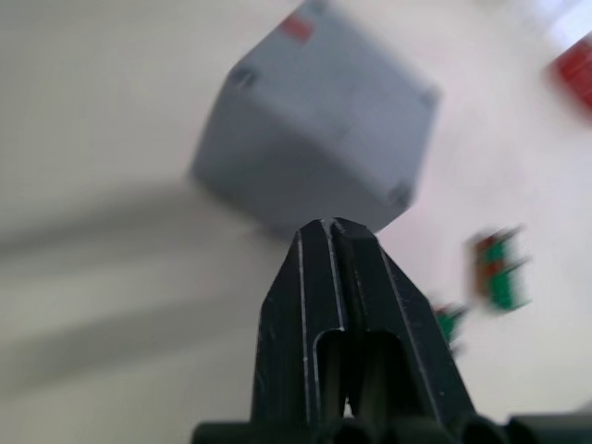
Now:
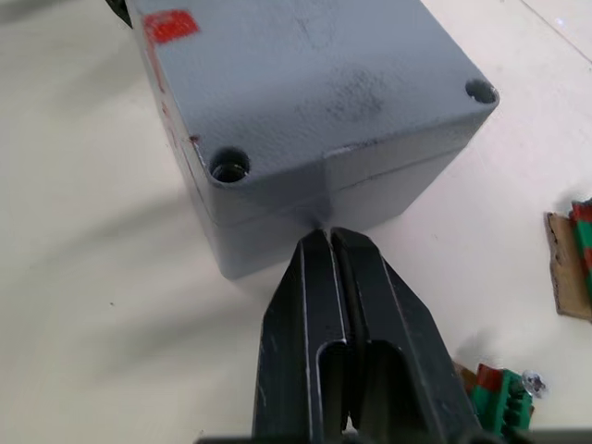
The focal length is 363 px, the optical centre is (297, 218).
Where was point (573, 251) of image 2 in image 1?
[479, 264]
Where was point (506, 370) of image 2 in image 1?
[442, 314]
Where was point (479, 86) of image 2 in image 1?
moved
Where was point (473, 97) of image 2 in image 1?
moved
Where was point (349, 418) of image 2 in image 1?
on the gripper
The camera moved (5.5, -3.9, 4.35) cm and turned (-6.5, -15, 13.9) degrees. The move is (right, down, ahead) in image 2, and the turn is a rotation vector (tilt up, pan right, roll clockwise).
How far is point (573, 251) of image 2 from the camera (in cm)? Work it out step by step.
Same point in image 1: (479, 264)
Lens distortion: small
With the camera's turn undone = (479, 264) rotated by (6.5, 15, -13.9) degrees = (620, 161)
Shift in y = 161 - 251 = -90 px
Pixels from centre = 161 - 218 = -57 px
Depth = (focal length × move down - pixels from centre × move ahead) / shift = (363 × (-3.9) - (-57) × 4.35) / (-90) = (-1415.7 - (-247.95)) / (-90) = -1167.75 / (-90) = 13.0 cm
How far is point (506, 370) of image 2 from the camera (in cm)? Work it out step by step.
Same point in image 1: (442, 314)
Lens distortion: small
With the camera's turn undone = (442, 314) rotated by (6.5, 15, -13.9) degrees = (581, 228)
Shift in y = 228 - 370 = -142 px
Pixels from centre = 228 - 218 = 10 px
Depth = (focal length × move down - pixels from centre × move ahead) / shift = (363 × (-3.9) - 10 × 4.35) / (-142) = (-1415.7 - 43.5) / (-142) = -1459.2 / (-142) = 10.3 cm
